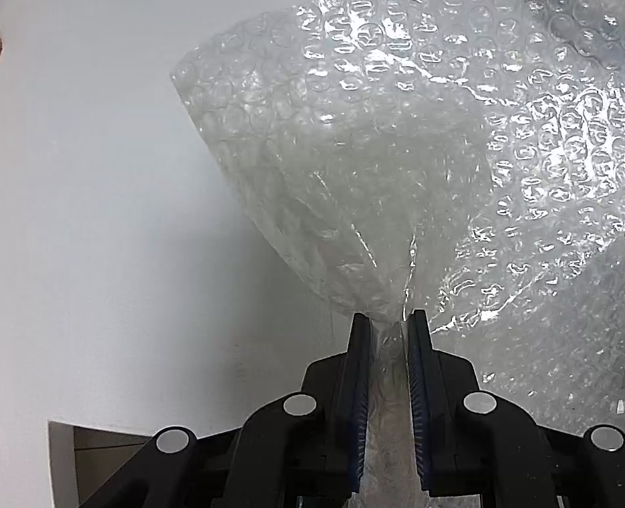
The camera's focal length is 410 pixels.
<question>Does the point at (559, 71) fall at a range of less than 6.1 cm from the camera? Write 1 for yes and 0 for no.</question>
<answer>0</answer>
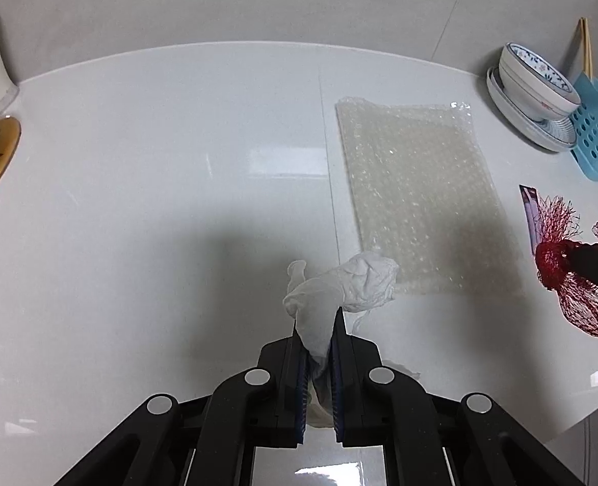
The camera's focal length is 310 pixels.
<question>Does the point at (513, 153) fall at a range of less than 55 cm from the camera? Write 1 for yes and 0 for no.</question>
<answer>1</answer>
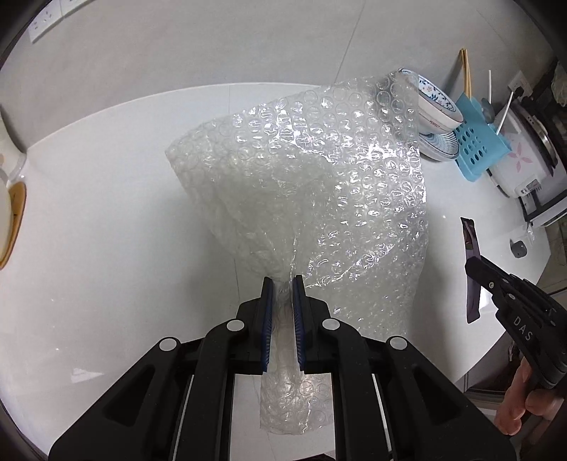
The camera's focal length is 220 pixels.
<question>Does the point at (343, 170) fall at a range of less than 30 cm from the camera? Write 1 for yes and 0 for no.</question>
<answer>1</answer>
